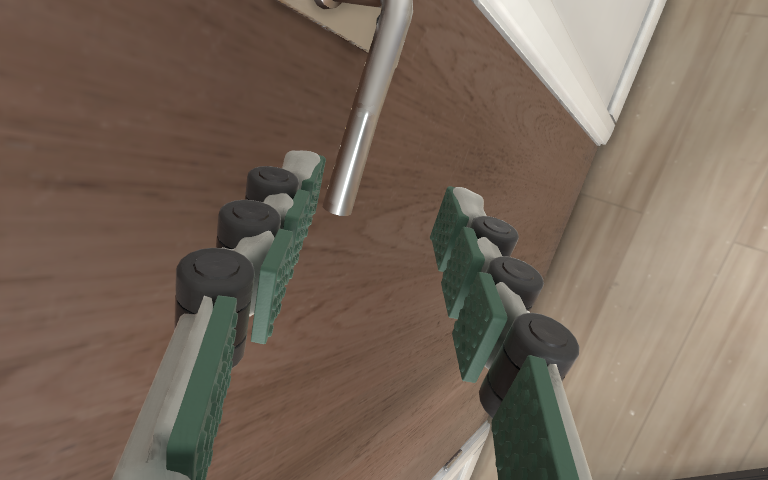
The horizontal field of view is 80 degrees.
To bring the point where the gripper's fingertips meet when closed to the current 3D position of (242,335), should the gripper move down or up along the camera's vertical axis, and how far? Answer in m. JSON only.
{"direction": "down", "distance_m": 0.026}

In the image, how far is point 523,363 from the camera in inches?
3.73

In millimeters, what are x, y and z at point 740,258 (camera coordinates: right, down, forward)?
(757, 39, 966)

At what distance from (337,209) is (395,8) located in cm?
10.4

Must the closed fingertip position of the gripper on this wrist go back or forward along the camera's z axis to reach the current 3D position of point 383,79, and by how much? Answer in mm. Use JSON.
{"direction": "forward", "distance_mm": 76}

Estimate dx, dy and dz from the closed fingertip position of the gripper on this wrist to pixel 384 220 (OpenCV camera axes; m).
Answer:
(0.002, -0.012, 0.257)

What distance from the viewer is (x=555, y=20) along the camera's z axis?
1.701ft

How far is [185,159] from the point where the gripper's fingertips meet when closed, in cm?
12.9

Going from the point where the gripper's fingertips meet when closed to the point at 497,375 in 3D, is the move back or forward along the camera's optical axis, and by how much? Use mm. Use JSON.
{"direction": "back", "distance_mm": 46}

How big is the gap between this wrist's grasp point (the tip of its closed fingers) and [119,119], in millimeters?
129

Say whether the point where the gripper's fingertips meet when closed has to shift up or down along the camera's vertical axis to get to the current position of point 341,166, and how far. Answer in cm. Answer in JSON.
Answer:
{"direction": "up", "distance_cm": 3.3}

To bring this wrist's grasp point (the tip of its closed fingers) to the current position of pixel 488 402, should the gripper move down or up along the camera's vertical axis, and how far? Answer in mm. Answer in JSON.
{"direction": "down", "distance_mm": 43}

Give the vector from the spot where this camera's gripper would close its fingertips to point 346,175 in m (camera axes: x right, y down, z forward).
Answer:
(-0.018, -0.028, 0.090)

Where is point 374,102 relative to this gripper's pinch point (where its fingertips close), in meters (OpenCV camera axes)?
(-0.003, -0.063, 0.077)

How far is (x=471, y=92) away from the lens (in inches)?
17.77

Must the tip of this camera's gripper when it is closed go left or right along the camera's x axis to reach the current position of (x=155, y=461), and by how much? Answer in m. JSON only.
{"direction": "left", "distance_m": 0.029}

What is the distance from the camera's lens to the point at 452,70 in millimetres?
406

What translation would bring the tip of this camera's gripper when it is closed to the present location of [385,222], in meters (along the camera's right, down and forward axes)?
(0.003, -0.010, 0.260)
